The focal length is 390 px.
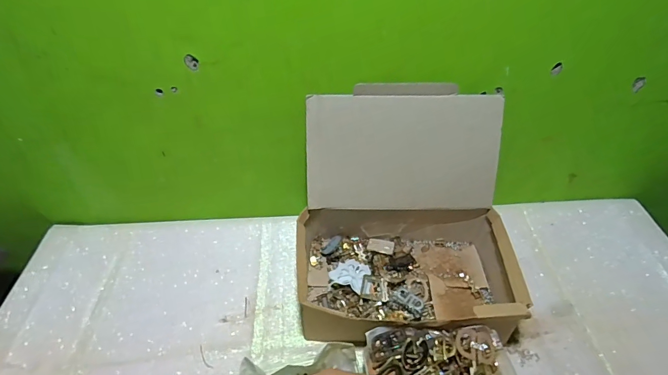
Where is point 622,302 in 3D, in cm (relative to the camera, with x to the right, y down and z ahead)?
(47.1, 18.8, 62.9)

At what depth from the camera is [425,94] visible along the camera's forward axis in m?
0.60

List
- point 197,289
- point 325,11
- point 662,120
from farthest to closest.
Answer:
point 662,120
point 197,289
point 325,11

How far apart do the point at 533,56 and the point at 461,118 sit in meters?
0.17

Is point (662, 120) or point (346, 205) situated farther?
point (662, 120)

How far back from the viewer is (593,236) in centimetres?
72.6

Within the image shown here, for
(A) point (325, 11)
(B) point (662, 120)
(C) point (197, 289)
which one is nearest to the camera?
(A) point (325, 11)

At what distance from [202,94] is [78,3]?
18.7 cm

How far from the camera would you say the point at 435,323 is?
1.696ft

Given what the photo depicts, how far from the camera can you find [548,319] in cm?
61.7

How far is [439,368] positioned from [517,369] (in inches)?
5.73

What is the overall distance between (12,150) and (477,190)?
2.566 feet

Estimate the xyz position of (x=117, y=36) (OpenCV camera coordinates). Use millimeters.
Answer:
(-296, -207, 526)

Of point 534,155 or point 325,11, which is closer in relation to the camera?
point 325,11

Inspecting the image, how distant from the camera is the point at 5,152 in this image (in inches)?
25.66

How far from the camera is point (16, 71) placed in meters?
0.55

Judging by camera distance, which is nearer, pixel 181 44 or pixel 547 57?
pixel 181 44

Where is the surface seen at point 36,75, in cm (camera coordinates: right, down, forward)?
(-43.2, -16.2, 56.0)

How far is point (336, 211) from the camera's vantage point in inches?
26.62

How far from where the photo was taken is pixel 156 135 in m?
0.65

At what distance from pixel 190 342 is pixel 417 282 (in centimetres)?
37.9

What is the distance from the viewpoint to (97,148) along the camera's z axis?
2.162 feet

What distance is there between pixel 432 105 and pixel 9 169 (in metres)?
0.73
